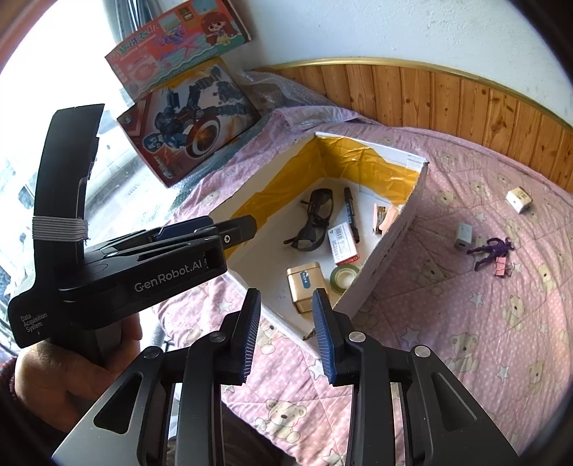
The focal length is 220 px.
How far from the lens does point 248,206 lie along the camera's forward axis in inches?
14.32

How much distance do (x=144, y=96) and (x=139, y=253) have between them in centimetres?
76.3

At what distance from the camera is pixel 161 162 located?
24.42 inches

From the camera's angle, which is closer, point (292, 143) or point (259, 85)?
point (292, 143)

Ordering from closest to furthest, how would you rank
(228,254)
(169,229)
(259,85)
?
(169,229)
(228,254)
(259,85)

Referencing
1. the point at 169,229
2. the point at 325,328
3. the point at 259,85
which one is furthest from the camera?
the point at 259,85

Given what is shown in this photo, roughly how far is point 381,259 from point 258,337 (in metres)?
0.197

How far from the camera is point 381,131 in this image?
581 millimetres

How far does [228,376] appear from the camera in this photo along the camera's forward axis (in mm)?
66

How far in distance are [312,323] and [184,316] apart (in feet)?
0.728

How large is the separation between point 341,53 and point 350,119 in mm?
241

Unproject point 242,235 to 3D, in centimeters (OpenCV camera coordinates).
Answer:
(-3.0, -0.2, 15.9)

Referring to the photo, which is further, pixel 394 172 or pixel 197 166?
pixel 197 166

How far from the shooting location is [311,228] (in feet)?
1.198

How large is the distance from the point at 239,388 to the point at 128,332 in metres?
0.213

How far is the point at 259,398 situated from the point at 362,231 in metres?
0.309

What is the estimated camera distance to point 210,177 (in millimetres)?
584

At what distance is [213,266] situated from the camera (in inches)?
4.03

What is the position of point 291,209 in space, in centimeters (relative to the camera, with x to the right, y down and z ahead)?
(1.6, -5.6, 44.0)

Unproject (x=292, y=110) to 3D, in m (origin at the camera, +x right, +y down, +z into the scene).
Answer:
(0.030, -0.425, 0.656)

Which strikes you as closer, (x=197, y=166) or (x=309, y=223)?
(x=309, y=223)

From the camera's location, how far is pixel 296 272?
0.966 feet

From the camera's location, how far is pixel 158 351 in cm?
6.7
